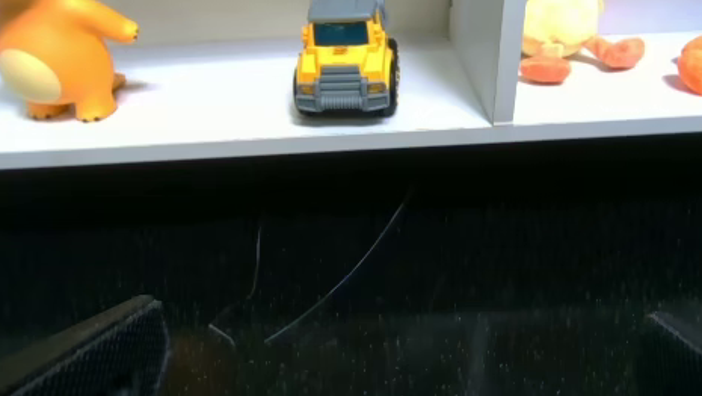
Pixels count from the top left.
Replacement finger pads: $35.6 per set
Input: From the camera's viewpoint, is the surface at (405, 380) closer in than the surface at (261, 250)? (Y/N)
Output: Y.
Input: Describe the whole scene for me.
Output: Toys sit on a white shelf split by a vertical divider, with a vehicle and an orange figure on the left and soft-looking yellow and orange items on the right. Below the shelf is a dark area with pale scratches and specks. Parts of the gripper's dark, textured fingers show at the lower left and lower right.
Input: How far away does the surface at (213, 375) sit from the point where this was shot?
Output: 27.3 cm or so.
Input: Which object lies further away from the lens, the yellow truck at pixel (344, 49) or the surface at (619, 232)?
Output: The surface at (619, 232) is further away.
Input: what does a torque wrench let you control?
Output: It lets you tighten a fastener to a specific torque.
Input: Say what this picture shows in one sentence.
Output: A gripper camera view of a white shelf holding several toys, with a dark, scratched area below it.
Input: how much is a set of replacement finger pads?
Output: A set costs $35.6.
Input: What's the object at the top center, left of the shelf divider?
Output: a toy truck
